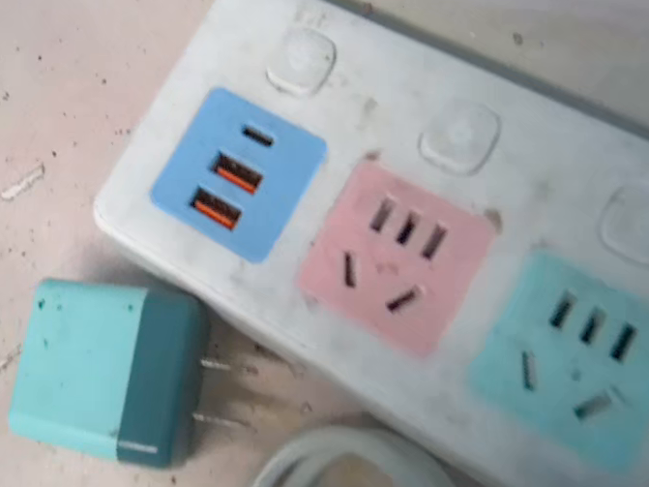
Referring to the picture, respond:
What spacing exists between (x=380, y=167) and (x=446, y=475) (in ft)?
0.245

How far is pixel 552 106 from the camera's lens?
6.89 inches

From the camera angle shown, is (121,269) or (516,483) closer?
(516,483)

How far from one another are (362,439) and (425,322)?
3.5cm

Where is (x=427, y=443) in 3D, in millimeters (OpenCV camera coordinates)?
(22, 44, 161)

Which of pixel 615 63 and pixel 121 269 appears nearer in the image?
pixel 121 269

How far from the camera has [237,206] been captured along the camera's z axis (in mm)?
166

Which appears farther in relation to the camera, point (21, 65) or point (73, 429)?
point (21, 65)

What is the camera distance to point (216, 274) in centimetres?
16.1

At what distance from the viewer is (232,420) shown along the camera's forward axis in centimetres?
18.0

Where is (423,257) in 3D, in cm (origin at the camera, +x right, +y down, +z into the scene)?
(2.1, 0.3, 16.4)

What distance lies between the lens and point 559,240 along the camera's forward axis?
165mm

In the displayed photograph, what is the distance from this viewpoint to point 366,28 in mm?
180

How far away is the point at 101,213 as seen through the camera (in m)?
0.165

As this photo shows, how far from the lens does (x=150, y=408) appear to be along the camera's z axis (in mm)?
156

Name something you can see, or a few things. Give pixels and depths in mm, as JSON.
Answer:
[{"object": "white power strip", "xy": [554, 190], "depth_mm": 169}]

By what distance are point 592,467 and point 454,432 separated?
0.088 ft

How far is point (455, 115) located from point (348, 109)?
2.5 centimetres
